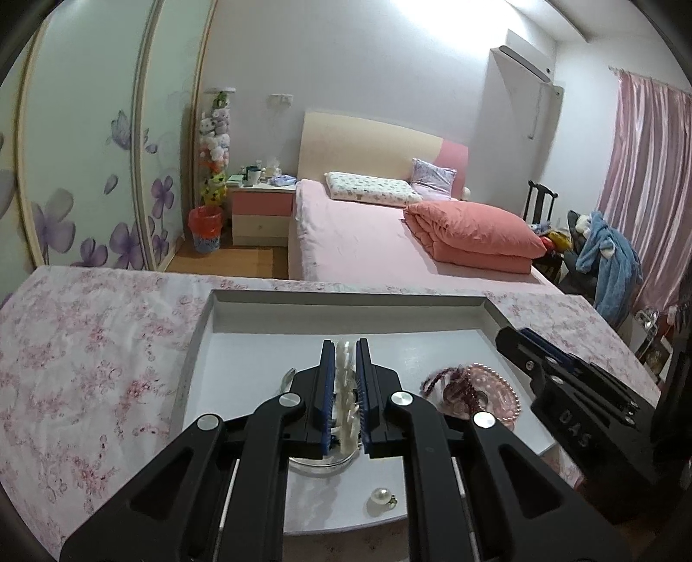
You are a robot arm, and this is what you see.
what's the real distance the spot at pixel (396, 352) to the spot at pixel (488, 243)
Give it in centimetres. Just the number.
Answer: 109.9
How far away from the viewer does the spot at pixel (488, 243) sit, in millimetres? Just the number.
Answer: 1127
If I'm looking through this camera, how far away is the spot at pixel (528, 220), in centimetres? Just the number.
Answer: 224.4
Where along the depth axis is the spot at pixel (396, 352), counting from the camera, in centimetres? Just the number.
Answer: 25.8
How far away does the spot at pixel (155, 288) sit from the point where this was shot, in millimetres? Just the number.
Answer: 270
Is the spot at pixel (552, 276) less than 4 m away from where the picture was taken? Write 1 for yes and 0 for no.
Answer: 1
